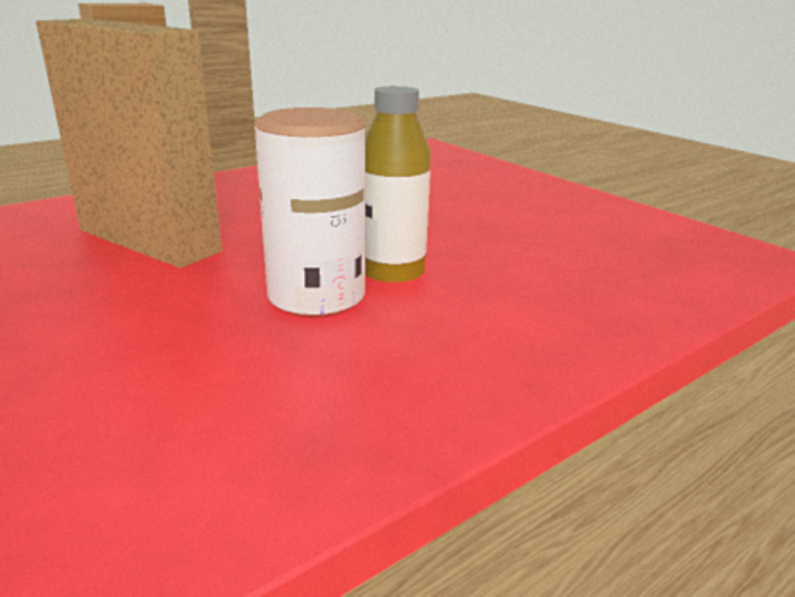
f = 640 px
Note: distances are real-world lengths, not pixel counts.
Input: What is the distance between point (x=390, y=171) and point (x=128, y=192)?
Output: 203 mm
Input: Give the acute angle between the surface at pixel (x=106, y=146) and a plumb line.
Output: 0 degrees
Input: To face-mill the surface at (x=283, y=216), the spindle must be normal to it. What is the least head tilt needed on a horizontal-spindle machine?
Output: 0 degrees
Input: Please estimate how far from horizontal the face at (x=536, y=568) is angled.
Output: 0 degrees
